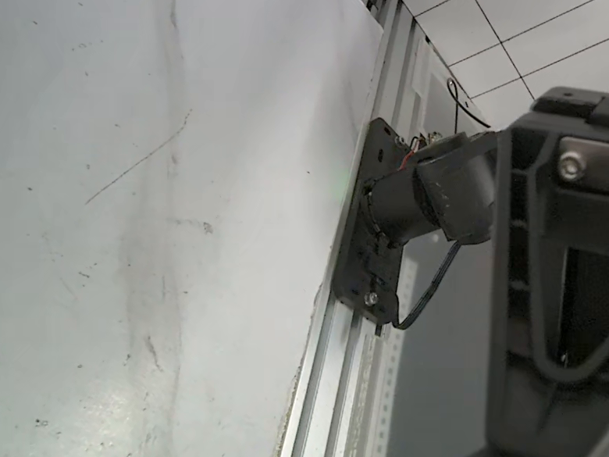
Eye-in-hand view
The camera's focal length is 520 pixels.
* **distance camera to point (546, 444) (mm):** 75
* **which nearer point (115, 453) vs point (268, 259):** point (115, 453)
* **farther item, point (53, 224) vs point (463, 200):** point (463, 200)
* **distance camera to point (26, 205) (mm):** 328
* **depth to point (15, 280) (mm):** 316
